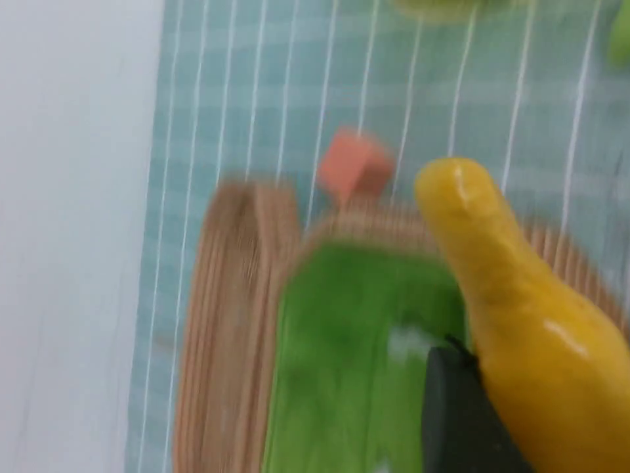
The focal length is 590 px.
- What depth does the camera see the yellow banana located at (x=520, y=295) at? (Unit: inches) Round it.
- 4 in
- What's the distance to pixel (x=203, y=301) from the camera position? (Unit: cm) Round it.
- 45 cm
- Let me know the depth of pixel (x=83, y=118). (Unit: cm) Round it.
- 56 cm
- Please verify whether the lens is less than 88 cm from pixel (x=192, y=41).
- Yes
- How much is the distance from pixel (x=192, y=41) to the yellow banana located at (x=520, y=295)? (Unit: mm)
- 535 mm
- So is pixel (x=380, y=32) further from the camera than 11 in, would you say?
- Yes
